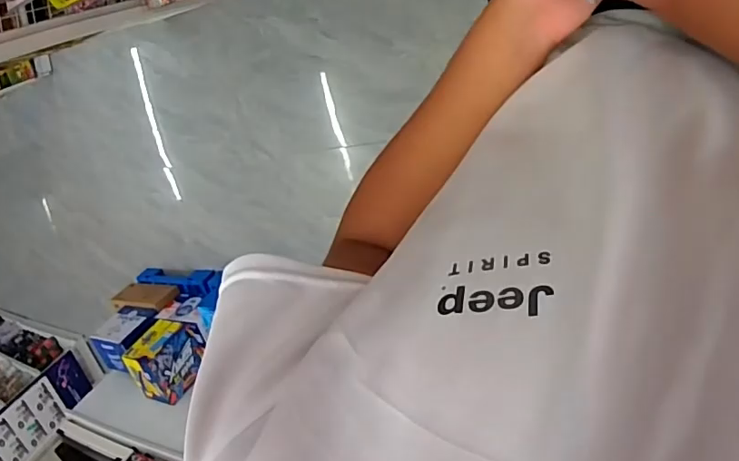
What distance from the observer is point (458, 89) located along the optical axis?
396 millimetres

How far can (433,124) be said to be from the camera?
16.16 inches

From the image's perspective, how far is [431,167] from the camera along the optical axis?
413mm

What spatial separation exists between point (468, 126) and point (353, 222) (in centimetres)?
12.0

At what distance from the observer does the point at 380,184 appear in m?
0.434

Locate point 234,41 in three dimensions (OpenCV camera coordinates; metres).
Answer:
(-0.470, -0.603, 1.753)

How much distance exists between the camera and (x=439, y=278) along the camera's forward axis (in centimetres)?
26.1

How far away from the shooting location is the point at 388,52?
1.517 meters

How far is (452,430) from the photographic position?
0.203 m

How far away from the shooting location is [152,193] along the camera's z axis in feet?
7.326

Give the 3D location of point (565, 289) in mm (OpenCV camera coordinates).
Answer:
(81, 26, 226)

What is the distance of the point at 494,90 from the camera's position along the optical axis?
39.1cm

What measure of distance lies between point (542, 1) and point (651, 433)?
0.298 metres

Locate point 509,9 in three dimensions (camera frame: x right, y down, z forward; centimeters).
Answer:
(9.6, -15.4, 36.0)
